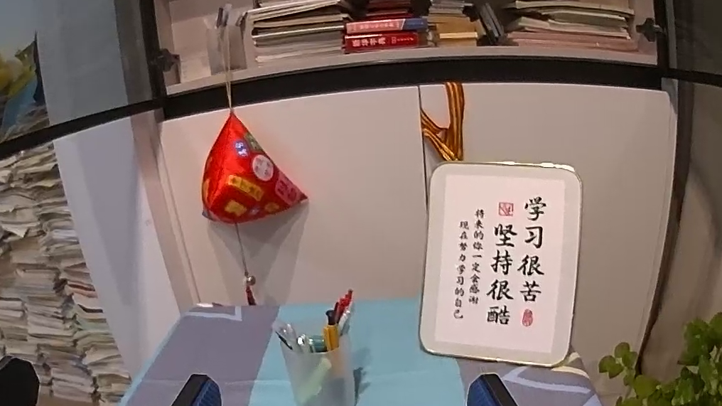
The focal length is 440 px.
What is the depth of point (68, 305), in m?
1.089
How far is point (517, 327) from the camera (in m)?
0.497
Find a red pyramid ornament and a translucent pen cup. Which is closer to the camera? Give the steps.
Red pyramid ornament: at (244, 185), depth ≈ 70.9 cm
Translucent pen cup: at (323, 387), depth ≈ 43.8 cm
Compare the depths: 43.8 < 70.9
Closer to the camera: translucent pen cup
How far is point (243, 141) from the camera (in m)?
0.737
